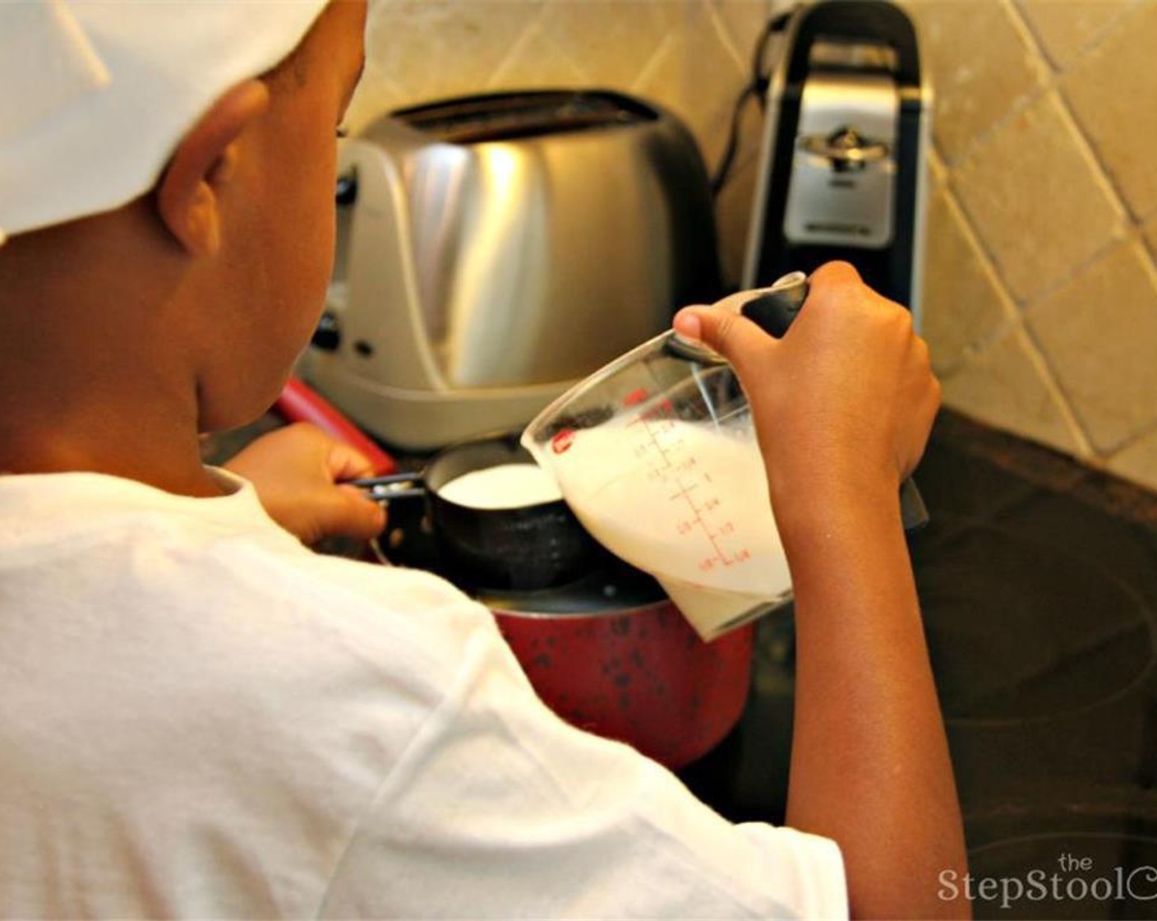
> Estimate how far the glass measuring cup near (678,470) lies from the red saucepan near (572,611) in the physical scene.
Approximately 9.0 centimeters.
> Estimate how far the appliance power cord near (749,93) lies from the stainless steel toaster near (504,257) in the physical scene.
Approximately 28.5 centimeters.
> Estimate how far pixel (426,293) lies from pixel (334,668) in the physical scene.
Approximately 48.9 centimeters.
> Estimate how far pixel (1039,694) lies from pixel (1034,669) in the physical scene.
Approximately 1.9 centimeters.
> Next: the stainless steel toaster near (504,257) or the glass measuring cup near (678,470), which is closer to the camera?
Going with the glass measuring cup.
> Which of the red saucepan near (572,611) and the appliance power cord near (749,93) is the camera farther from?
The appliance power cord is farther.
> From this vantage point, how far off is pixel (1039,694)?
About 93.9 centimeters.
